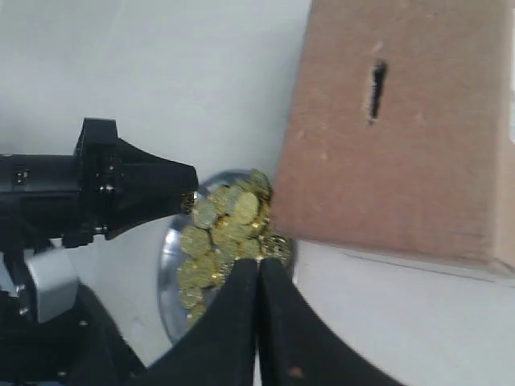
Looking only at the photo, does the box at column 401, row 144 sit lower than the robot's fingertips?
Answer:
Nope.
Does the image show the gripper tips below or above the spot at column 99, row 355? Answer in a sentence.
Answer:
In the image, the gripper tips are above the spot at column 99, row 355.
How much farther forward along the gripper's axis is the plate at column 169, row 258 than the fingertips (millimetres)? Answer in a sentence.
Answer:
The approach-axis offset between the TCP and the plate at column 169, row 258 is 312 millimetres.
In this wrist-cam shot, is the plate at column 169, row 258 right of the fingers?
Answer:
nope
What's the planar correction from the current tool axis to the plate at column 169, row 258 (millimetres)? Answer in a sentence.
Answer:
Aligning the claw with the plate at column 169, row 258 in the gripper's frame takes 100 millimetres left and 184 millimetres down.
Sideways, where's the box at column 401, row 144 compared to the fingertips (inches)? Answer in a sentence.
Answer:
Compared with the fingertips, the box at column 401, row 144 sits off to the side by 3.3 inches right.
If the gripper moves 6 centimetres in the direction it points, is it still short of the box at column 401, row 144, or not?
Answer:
yep
